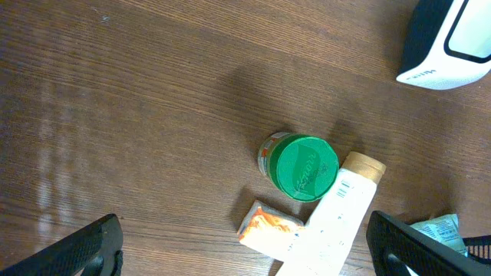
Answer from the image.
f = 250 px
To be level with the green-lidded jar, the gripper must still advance 138 millimetres.
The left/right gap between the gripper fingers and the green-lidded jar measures 50 millimetres to the right.
